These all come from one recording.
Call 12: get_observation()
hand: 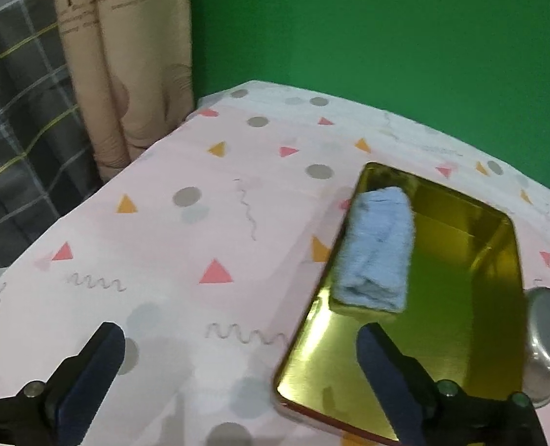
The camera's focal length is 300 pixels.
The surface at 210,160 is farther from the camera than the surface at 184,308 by thirteen centimetres.
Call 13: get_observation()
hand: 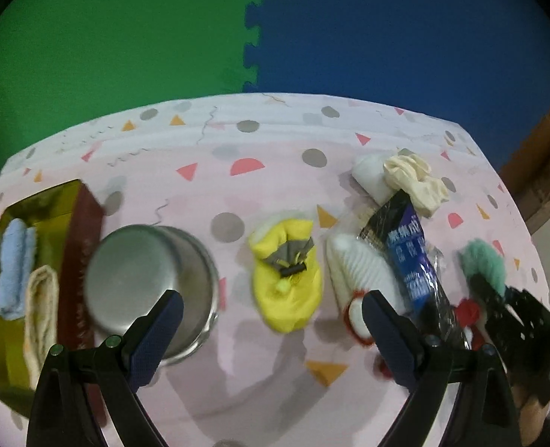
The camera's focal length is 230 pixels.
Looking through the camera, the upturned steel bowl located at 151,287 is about thirteen centimetres away.
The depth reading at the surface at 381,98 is thirty-eight centimetres.
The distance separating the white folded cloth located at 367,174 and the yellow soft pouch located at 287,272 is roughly fourteen centimetres.
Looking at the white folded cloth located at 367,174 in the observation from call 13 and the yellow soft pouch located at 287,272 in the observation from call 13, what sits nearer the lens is the yellow soft pouch.
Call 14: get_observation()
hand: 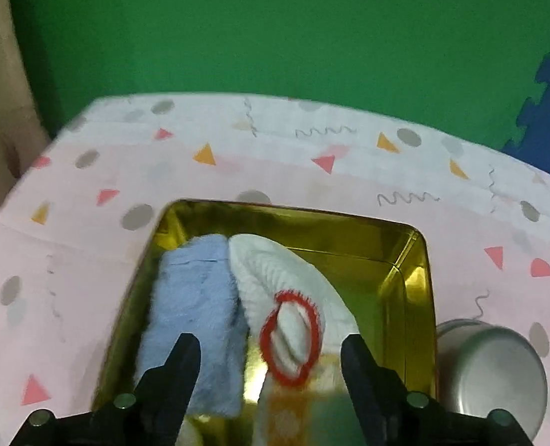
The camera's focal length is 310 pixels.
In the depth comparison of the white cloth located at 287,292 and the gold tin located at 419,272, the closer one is the white cloth.
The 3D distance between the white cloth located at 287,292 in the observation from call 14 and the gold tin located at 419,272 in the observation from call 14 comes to nine centimetres.
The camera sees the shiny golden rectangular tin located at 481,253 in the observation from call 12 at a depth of twenty-seven centimetres.
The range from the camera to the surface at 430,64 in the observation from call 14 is thirty centimetres.
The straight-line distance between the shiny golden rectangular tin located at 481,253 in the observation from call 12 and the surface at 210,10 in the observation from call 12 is sixty-one centimetres.
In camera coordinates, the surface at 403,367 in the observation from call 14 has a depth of sixteen centimetres.
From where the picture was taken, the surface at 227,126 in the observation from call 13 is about twenty-nine centimetres away.
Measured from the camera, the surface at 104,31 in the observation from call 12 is thirty-one centimetres away.
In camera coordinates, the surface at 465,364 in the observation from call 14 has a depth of fourteen centimetres.
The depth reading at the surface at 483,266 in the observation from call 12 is twenty-six centimetres.
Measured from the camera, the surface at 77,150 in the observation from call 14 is thirty-three centimetres away.
